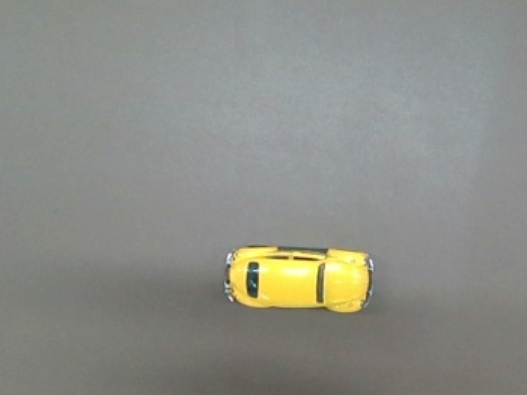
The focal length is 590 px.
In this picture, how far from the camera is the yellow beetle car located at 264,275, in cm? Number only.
41.8

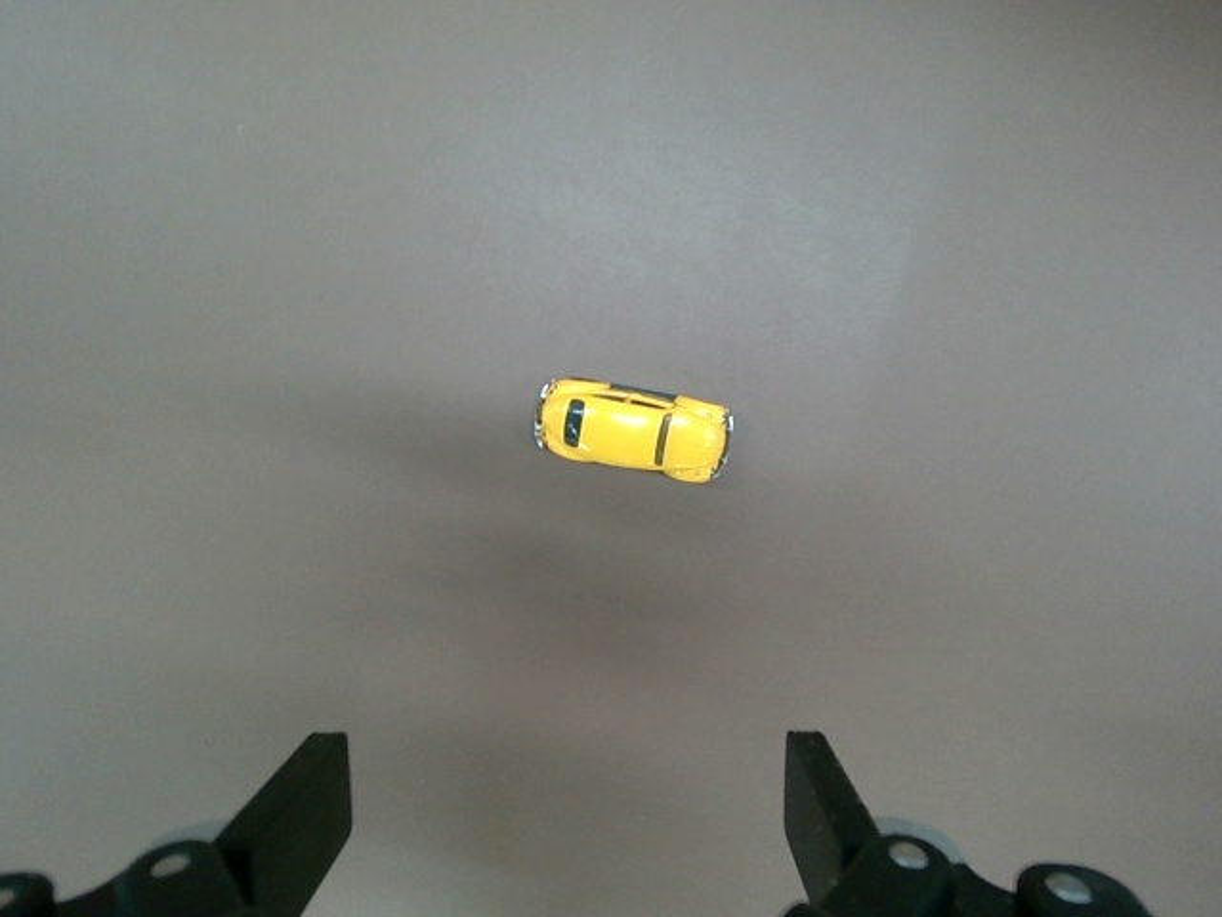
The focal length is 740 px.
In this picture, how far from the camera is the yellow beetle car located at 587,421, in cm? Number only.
39.7

